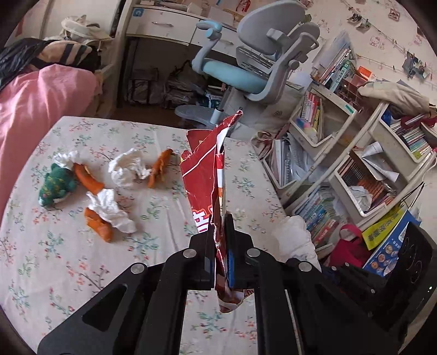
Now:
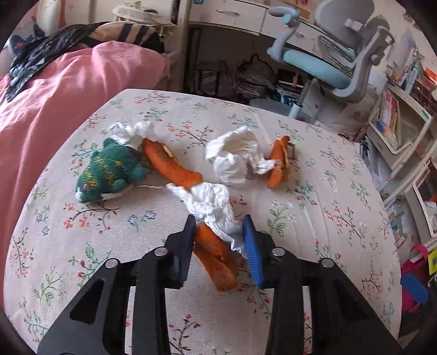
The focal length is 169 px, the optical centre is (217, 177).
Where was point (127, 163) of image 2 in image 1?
[66, 179]
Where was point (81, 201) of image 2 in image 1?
[42, 205]
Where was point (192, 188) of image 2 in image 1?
[98, 193]
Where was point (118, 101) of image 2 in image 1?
[58, 129]
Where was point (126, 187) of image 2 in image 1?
[66, 194]
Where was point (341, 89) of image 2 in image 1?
[256, 94]
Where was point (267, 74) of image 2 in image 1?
[197, 80]
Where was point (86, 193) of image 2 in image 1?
[45, 199]
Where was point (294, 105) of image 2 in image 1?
[215, 110]
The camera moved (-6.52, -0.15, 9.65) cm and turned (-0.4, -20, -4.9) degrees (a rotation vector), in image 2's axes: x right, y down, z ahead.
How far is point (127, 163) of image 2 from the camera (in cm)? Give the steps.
Match in image 1: (66, 179)
Lens distortion: too large to triangulate
Estimated depth ≈ 12.7 cm
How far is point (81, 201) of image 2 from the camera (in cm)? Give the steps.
Match in image 1: (42, 205)
Lens distortion: too large to triangulate
Estimated depth ≈ 10.8 cm
